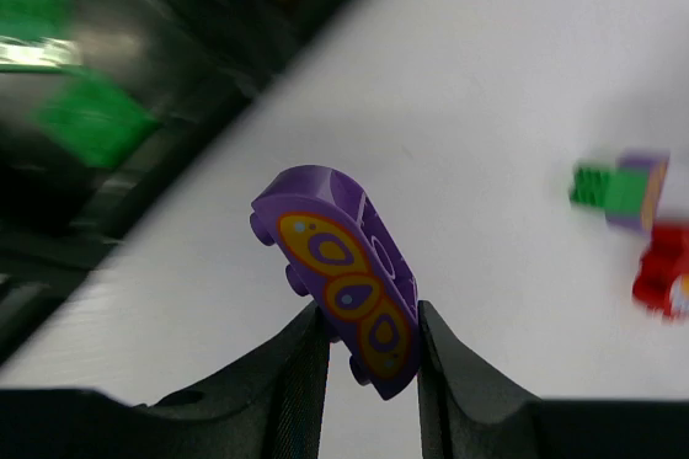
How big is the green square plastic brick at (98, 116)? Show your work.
True size ≈ 3.4 cm
Endpoints: (69, 151), (121, 90)
Apparent size = √((121 − 69)² + (151 − 90)²) = 80 px
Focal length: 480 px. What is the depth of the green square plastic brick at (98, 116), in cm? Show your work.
Distance = focal length × true size ÷ apparent size = 480 × 3.4 ÷ 80 = 20.4 cm
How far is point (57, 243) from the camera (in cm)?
18.0
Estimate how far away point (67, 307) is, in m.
0.240
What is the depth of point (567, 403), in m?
0.033
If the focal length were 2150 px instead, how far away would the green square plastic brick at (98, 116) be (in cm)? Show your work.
Distance = focal length × true size ÷ apparent size = 2150 × 3.4 ÷ 80 = 91.4 cm
